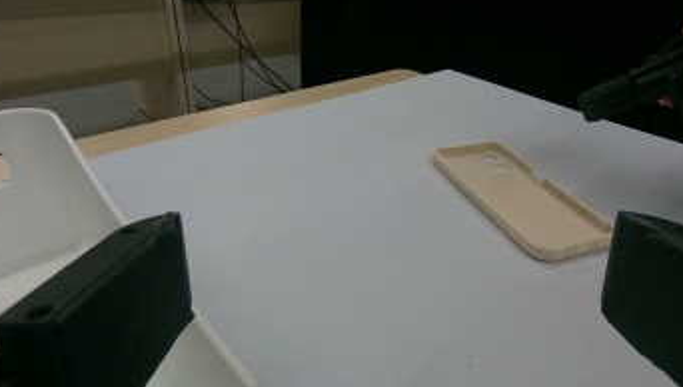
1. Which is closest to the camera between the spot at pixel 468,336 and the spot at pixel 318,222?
spot at pixel 468,336
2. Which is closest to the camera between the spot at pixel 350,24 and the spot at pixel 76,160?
spot at pixel 76,160
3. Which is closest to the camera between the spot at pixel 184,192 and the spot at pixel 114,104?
spot at pixel 184,192
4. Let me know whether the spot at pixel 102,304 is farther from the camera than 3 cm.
yes
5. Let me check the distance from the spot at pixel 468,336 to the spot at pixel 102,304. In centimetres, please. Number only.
21.9
